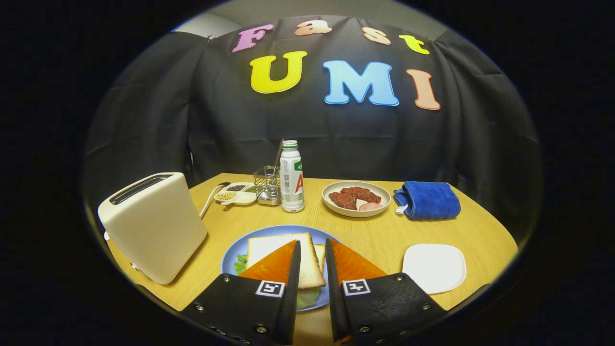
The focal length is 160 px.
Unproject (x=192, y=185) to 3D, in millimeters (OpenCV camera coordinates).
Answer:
(-836, 48, 869)

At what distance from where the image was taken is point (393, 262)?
0.216 metres

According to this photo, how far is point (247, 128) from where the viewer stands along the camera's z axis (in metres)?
0.722

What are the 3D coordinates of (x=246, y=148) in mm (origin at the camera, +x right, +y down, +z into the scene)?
(-339, -184, 755)

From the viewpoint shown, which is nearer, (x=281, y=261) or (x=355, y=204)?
(x=281, y=261)

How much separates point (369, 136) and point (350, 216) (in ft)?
1.562

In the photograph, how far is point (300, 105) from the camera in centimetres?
67.7

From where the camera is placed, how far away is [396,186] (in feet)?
1.980

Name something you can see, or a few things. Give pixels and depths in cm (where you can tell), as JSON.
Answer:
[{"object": "cream toaster", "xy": [153, 226]}, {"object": "small divided dish", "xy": [236, 193], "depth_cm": 49.4}, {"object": "white bread slice", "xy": [269, 247], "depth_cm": 19.7}, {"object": "wire caddy", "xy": [267, 185]}, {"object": "folded blue towel", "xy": [427, 200], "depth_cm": 32.9}, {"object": "blue plate", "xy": [230, 257], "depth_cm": 19.9}]

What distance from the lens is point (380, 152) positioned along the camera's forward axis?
0.694 m

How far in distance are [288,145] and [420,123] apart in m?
0.691

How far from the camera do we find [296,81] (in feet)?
2.099

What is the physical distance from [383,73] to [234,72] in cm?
82.3

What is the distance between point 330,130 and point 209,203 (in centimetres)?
61.0

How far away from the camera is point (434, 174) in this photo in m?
0.693

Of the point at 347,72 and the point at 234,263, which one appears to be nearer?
the point at 234,263

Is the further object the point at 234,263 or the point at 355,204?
the point at 355,204

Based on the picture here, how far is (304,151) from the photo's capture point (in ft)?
2.434
